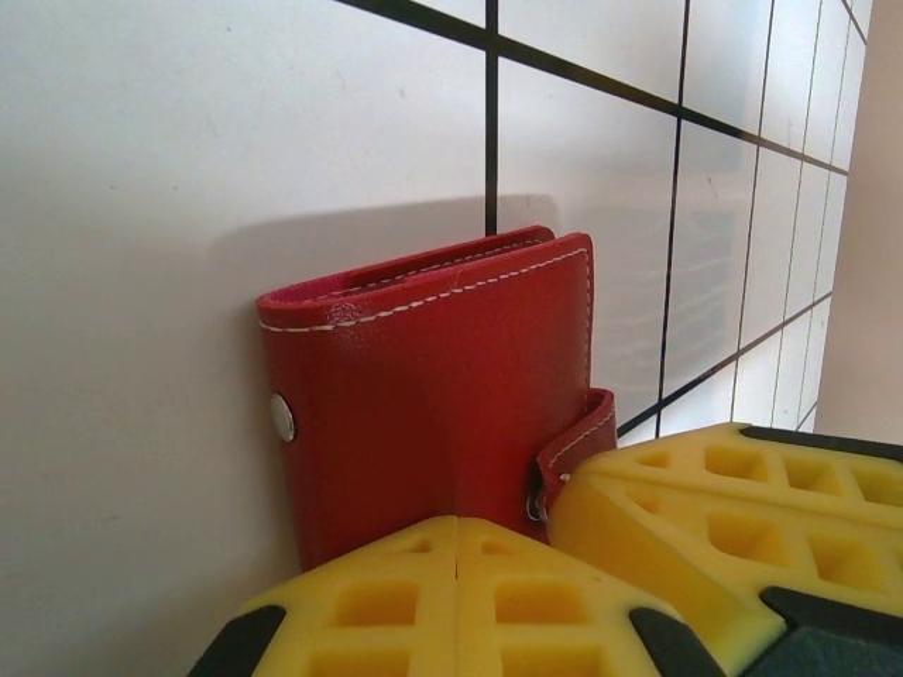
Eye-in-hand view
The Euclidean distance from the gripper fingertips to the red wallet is 0.031 meters.
